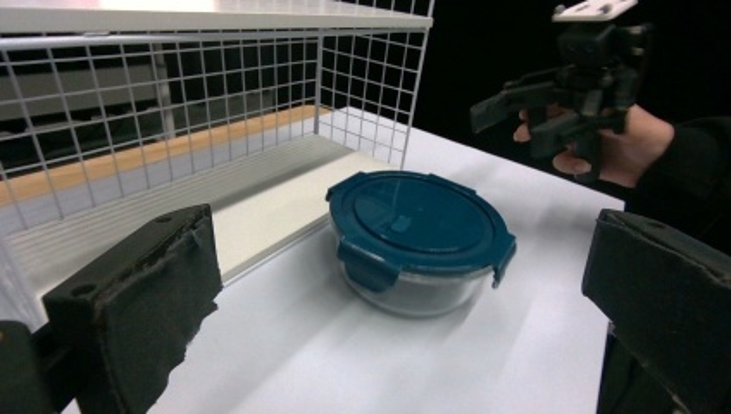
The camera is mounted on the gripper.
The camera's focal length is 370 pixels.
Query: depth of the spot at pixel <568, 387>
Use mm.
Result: approx. 262 mm
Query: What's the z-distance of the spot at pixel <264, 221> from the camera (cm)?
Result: approx. 36 cm
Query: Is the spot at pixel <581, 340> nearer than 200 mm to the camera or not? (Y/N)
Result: N
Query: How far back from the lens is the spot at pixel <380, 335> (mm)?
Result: approx. 280 mm
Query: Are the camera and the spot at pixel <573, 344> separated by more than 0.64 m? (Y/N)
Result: N
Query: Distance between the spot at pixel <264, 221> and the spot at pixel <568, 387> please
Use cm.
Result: approx. 28 cm
